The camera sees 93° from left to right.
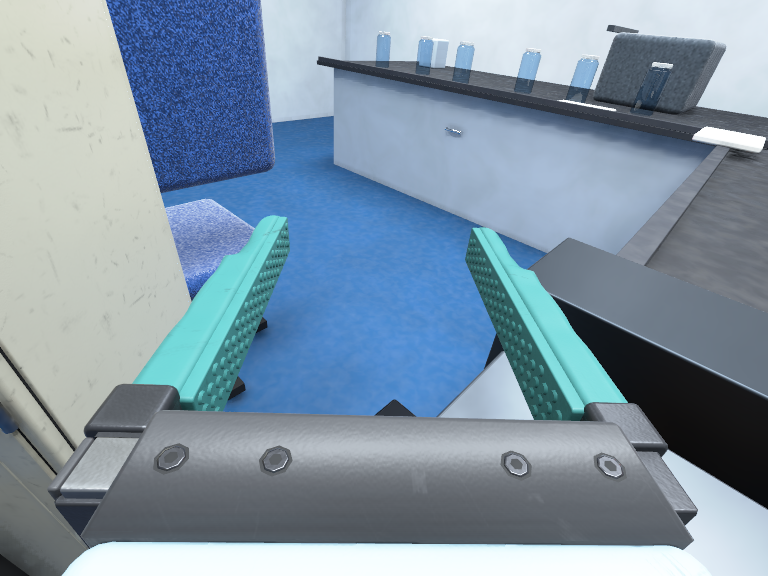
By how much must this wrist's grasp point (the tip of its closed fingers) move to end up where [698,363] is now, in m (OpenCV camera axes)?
(0.175, 0.064, 0.035)

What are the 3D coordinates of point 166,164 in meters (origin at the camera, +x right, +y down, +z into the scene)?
(-0.476, -0.270, 0.804)

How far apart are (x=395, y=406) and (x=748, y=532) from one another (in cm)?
14.6

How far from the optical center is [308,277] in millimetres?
1979

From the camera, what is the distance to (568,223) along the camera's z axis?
2255mm

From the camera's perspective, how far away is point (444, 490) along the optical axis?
5.3 cm

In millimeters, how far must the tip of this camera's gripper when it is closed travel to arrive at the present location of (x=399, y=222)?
2499

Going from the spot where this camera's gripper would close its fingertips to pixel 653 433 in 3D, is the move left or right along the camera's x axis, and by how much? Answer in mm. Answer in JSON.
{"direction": "right", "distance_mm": 57}

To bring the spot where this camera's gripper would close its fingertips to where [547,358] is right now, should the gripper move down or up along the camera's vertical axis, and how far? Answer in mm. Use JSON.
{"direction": "down", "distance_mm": 40}

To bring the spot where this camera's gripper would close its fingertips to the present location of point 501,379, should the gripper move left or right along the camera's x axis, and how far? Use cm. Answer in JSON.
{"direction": "right", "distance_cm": 6.0}

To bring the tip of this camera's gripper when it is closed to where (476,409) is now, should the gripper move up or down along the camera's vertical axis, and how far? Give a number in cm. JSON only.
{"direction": "down", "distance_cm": 7.7}

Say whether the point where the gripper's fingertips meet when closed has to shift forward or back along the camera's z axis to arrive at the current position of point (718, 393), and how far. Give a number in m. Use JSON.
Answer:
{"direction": "forward", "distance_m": 0.033}

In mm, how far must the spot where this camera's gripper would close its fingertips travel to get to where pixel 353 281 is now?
1823

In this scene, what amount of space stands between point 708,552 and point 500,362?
97 millimetres

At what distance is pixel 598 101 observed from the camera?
2319 millimetres

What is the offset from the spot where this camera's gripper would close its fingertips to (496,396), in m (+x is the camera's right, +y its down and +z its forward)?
(0.055, 0.073, 0.005)

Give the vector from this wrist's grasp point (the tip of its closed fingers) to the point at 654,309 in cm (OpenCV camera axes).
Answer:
(17.9, 3.6, 7.4)

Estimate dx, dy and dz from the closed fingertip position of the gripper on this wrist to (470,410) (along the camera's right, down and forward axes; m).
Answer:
(0.041, 0.077, -0.002)

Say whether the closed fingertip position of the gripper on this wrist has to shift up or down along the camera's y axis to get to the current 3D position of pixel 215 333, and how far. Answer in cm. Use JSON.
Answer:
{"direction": "down", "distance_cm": 3.4}
